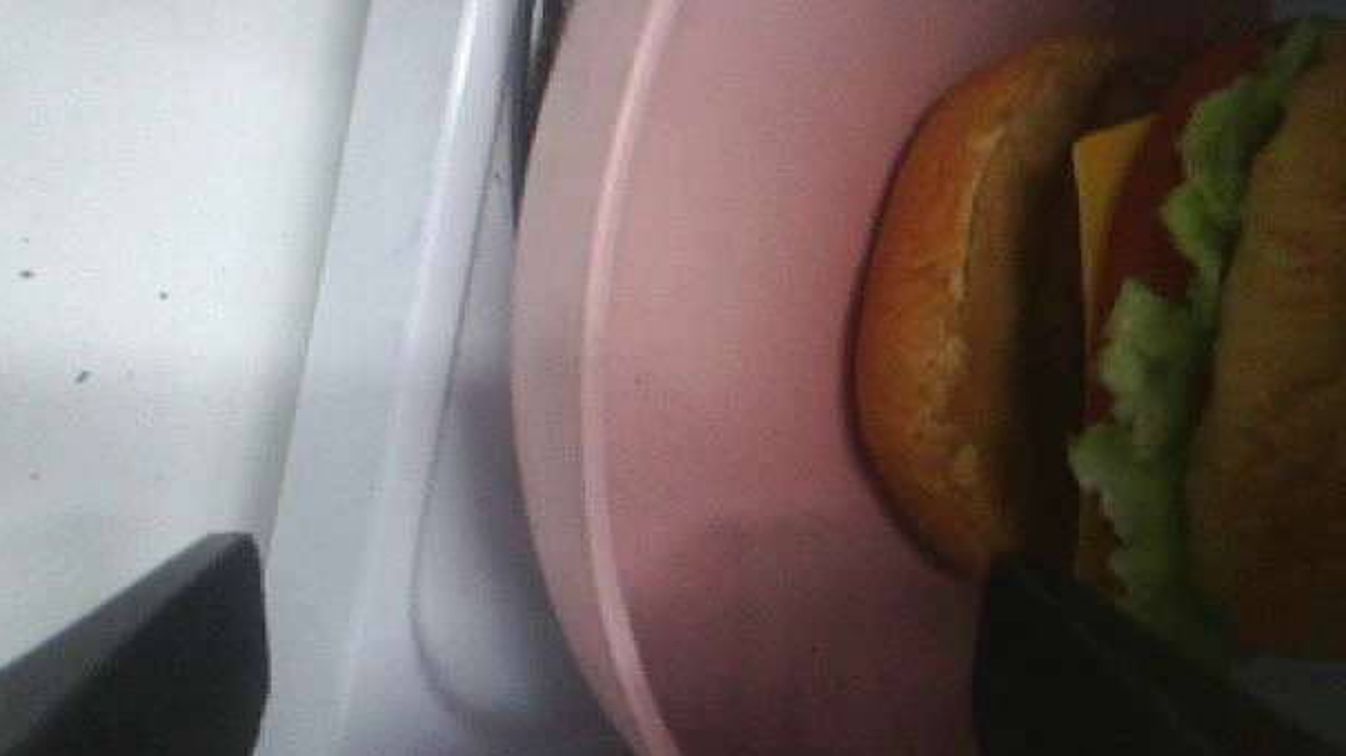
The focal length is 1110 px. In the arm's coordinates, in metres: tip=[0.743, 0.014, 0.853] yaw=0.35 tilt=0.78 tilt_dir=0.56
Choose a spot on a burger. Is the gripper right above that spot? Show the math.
Burger: at (1100, 332)
Where the gripper would land: (576, 594)
Offset right in the image: about 0.095 m
Offset up in the image: about 0.019 m
Image right, in the arm's axes = (cos(yaw), sin(yaw)) = (cos(0.35), sin(0.35)) = (0.939, 0.343)
Image up, in the arm's axes = (-sin(yaw), cos(yaw)) = (-0.343, 0.939)
Move = offset right * image right + offset up * image up = 0.095 * (0.939, 0.343) + 0.019 * (-0.343, 0.939) = (0.083, 0.050) m
Target = tip + move = (0.743, 0.014) + (0.083, 0.050) = (0.826, 0.064) m
Distance to move = sqrt(0.083^2 + 0.050^2) = 0.097 m
Lined up (within 0.02 m)? 0.097 >= 0.02, so no
